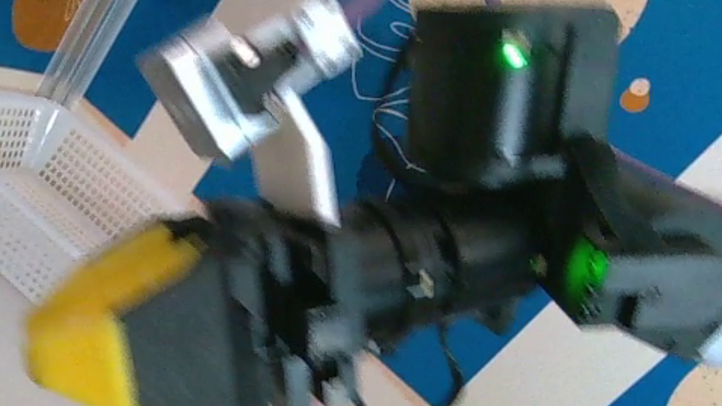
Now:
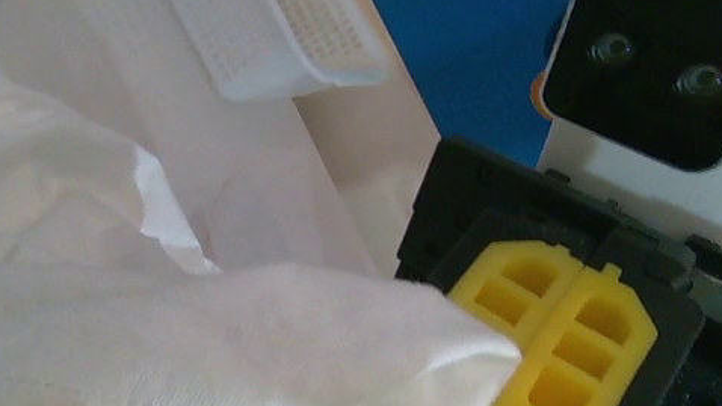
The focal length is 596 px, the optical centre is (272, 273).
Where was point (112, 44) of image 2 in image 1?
out of view
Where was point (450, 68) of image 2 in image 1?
hidden
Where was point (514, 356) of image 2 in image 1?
out of view
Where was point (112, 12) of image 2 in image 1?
out of view
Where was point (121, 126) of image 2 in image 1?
out of view
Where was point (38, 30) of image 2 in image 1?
out of view
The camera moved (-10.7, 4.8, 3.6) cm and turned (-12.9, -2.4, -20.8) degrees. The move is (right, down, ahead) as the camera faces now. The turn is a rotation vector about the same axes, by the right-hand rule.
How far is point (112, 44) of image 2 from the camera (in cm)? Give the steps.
Match in image 1: out of view, so can't triangulate
Estimated depth ≈ 46.5 cm
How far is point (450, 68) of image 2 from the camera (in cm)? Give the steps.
Match in image 1: hidden, so can't triangulate
Estimated depth ≈ 67.8 cm
